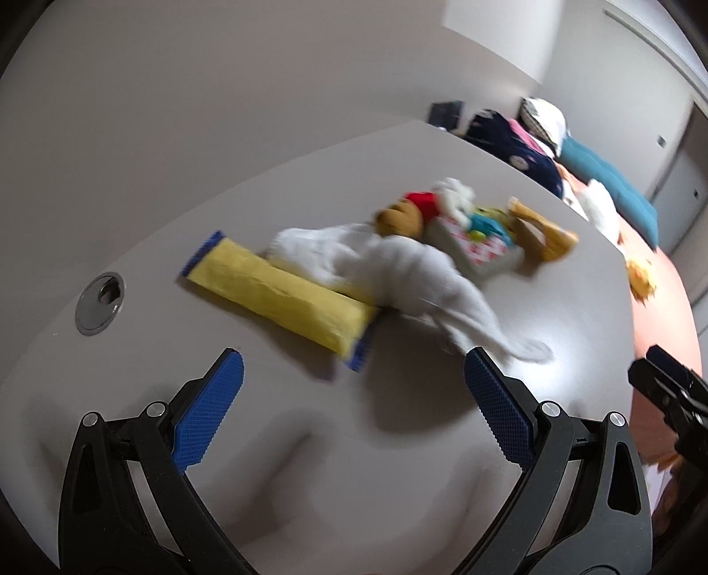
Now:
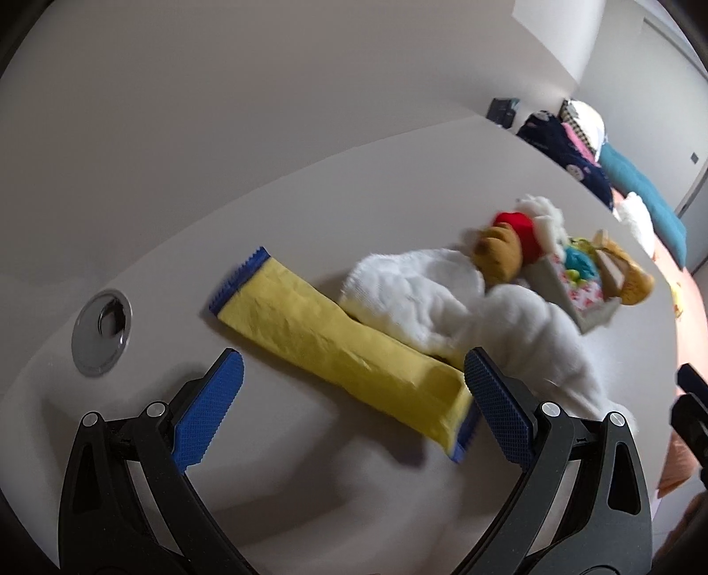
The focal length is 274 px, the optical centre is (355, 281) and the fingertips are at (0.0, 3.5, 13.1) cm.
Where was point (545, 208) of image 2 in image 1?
[451, 186]
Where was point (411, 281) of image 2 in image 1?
[319, 242]
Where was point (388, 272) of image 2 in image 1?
[303, 237]
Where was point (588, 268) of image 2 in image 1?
[494, 229]
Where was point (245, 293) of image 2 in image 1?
[206, 259]
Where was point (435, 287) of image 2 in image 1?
[337, 245]
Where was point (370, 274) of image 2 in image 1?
[288, 239]
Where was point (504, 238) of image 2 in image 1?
[400, 209]
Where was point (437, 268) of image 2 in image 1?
[348, 237]
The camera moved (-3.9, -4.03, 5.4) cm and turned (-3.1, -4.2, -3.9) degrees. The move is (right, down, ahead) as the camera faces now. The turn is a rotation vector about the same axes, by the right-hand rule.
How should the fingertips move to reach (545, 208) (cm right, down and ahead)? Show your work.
Match in image 1: (451, 186)
Lens distortion: too large to triangulate
Estimated depth ~ 18.4 cm
Right of the camera ~ 16.1 cm
Down from the camera ~ -6.2 cm
Offset = (right, down, depth) - fingertips = (16.1, -6.2, 18.4) - (0.0, 3.5, 13.1) = (16.1, -9.7, 5.3) cm
Would closing now pinch that exact spot? no
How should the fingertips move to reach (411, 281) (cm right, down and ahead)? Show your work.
Match in image 1: (319, 242)
Lens distortion: small
With the camera's turn undone = (319, 242) rotated by (3.1, 4.2, 3.9) degrees = (342, 225)
Shift in x = 342 - 411 = -69 px
Pixels from centre = 342 - 355 = -13 px
Depth = (focal length * move right - pixels from centre * move ahead) / shift = (274 * (-3.9) - (-13) * 5.4) / (-69) = (-1068.6 - (-70.2)) / (-69) = -998.4 / (-69) = 14.5 cm
Right of the camera = (x - centre x) * depth / focal length = (411 - 355) * 14.5 / 274 = 3.0 cm
Down from the camera = (y - centre y) * depth / focal length = (281 - 281) * 14.5 / 274 = 0.0 cm
Offset = (right, down, depth) - fingertips = (3.0, 0.0, 14.5) - (0.0, 3.5, 13.1) = (3.0, -3.5, 1.4) cm
Would closing now pinch that exact spot? no
